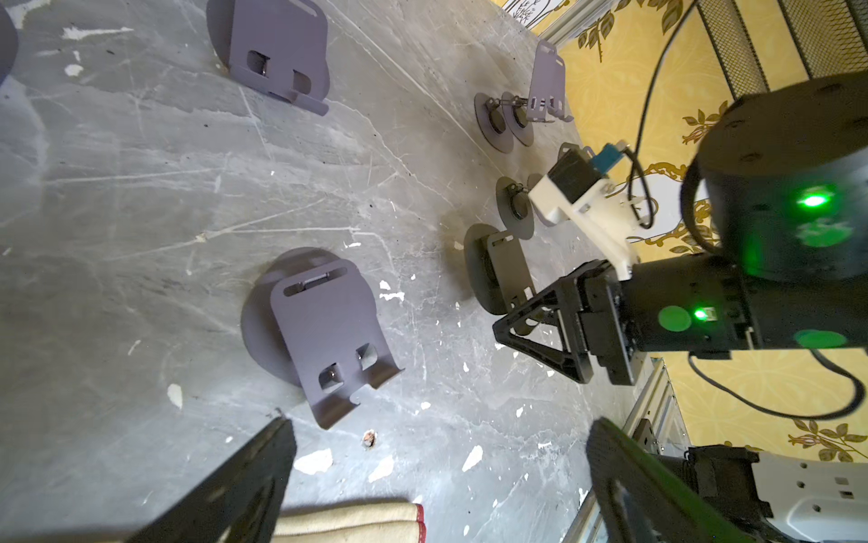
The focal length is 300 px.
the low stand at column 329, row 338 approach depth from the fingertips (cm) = 8.3
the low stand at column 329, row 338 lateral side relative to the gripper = left
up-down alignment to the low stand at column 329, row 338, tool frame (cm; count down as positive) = 3.4
